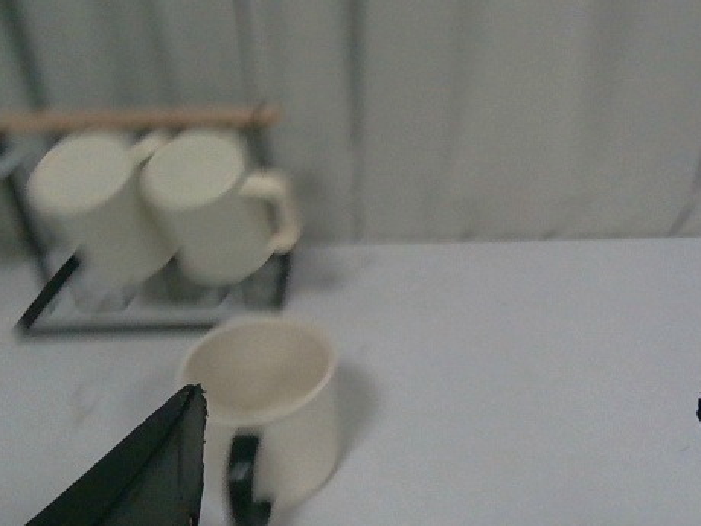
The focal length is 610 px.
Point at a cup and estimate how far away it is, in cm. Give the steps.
Location: (264, 369)
Edge pixels: (240, 319), (302, 499)
Apparent span = sqrt((302 - 240)**2 + (499 - 319)**2) = 190 px
Actual span ~ 12.3 cm
Distance = focal length * actual span / apparent span = 610 * 12.3 / 190 = 39.5 cm
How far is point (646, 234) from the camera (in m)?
0.649
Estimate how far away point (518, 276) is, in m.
0.594
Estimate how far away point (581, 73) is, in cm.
53.2
